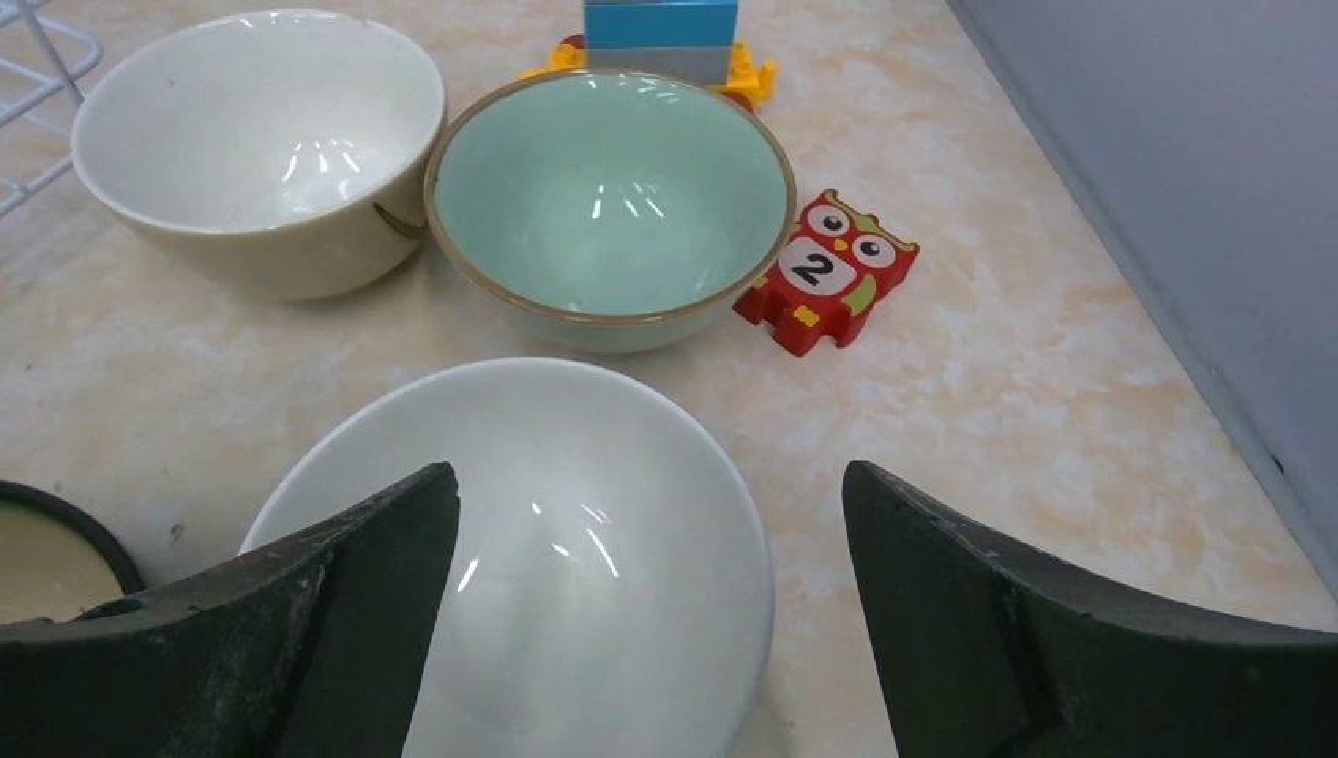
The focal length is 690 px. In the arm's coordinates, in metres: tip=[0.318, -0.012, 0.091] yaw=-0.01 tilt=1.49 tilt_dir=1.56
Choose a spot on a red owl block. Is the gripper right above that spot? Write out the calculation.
Red owl block: at (830, 277)
Going straight down, the gripper lands at: (644, 573)
Error right in the picture ~ 0.070 m
Error up in the picture ~ 0.119 m
Picture right, in the arm's axes = (cos(yaw), sin(yaw)) = (cos(-0.01), sin(-0.01)) = (1.000, -0.010)
Picture up, in the arm's axes = (-sin(yaw), cos(yaw)) = (0.010, 1.000)
Move = error right * picture right + error up * picture up = 0.070 * (1.000, -0.010) + 0.119 * (0.010, 1.000) = (0.071, 0.118) m
New position = tip + move = (0.318, -0.012) + (0.071, 0.118) = (0.389, 0.106) m
Length of the move = sqrt(0.071**2 + 0.118**2) = 0.138 m
Lined up (within 0.02 m)? 0.138 >= 0.02, so no
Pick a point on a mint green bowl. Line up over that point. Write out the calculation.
Mint green bowl: at (608, 198)
Going straight down, the gripper lands at: (644, 573)
Error right in the picture ~ -0.017 m
Error up in the picture ~ 0.141 m
Picture right, in the arm's axes = (cos(yaw), sin(yaw)) = (cos(-0.01), sin(-0.01)) = (1.000, -0.010)
Picture up, in the arm's axes = (-sin(yaw), cos(yaw)) = (0.010, 1.000)
Move = error right * picture right + error up * picture up = -0.017 * (1.000, -0.010) + 0.141 * (0.010, 1.000) = (-0.016, 0.141) m
New position = tip + move = (0.318, -0.012) + (-0.016, 0.141) = (0.302, 0.129) m
Length of the move = sqrt((-0.016)**2 + 0.141**2) = 0.142 m
Lined up before moving (within 0.02 m)? 0.142 >= 0.02, so no
